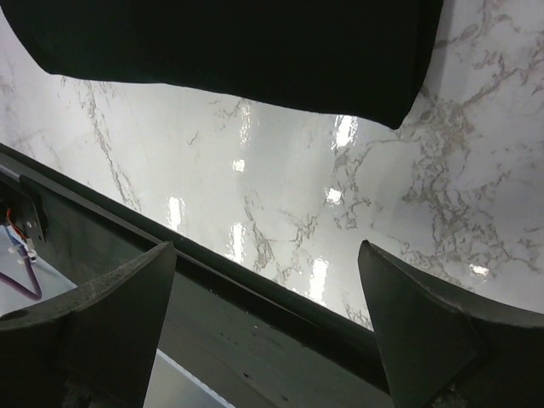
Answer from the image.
- the black t-shirt @ 238,42 distance from viewpoint: 16cm
- the black t-shirt @ 238,42 / the surface at 329,116 distance: 6cm
- line length the surface at 109,132 to the surface at 457,354: 27cm
- the surface at 110,142 camera depth: 27cm
